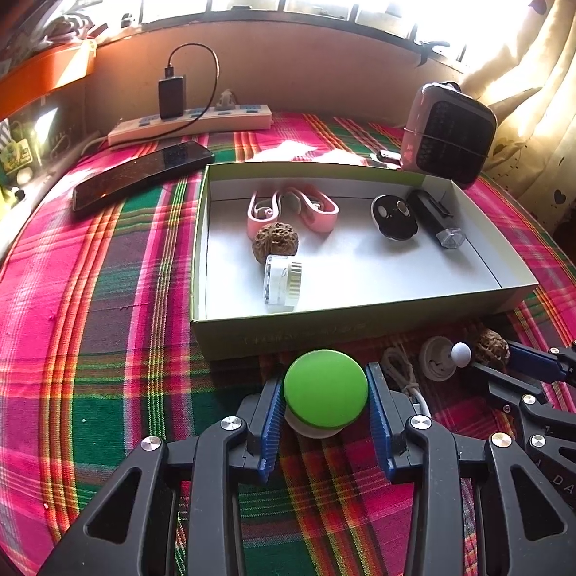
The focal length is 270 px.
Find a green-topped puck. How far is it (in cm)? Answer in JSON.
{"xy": [326, 390], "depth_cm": 9.8}
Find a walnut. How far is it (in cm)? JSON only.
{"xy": [275, 239], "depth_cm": 15.6}
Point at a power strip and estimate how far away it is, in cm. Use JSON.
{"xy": [196, 127], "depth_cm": 30.0}
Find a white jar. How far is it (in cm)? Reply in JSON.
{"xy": [282, 279], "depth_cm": 13.4}
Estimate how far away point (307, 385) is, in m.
0.099
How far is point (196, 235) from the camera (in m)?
0.128
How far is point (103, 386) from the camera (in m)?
0.104
